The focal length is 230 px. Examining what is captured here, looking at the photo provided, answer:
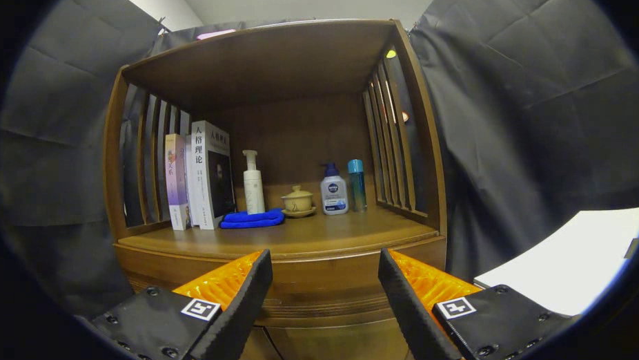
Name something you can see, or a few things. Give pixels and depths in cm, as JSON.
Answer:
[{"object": "white-and-blue bottle", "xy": [335, 189], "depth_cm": 53.8}, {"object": "folded blue cloth", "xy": [252, 219], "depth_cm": 45.9}, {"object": "brown wooden cabinet", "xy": [295, 291], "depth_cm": 26.1}, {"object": "countertop stand books", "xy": [201, 182], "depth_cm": 43.5}, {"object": "white pump bottle", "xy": [252, 184], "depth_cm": 52.2}, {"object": "small lidded teacup", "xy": [297, 200], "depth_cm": 53.3}]

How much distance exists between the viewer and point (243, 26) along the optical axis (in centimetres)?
102.0

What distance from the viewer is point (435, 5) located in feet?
2.580

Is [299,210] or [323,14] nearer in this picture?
[299,210]

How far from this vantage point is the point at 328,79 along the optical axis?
49.6cm

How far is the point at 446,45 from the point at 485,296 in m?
1.317

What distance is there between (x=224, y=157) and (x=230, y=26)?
1.140m

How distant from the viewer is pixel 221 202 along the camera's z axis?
0.506 m

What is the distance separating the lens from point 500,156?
2.279 feet

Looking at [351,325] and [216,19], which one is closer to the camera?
[351,325]

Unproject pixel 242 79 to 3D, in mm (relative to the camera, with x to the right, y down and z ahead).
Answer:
(-177, -255, 443)

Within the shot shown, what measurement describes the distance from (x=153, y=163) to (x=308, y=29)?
1.471ft

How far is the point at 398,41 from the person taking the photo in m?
0.269

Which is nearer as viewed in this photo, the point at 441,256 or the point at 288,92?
the point at 441,256

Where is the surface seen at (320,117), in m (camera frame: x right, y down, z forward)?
(0.002, -0.207, 0.630)

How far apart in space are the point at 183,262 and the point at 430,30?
158.0cm

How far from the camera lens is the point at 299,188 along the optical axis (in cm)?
57.5

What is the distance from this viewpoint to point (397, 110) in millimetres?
361
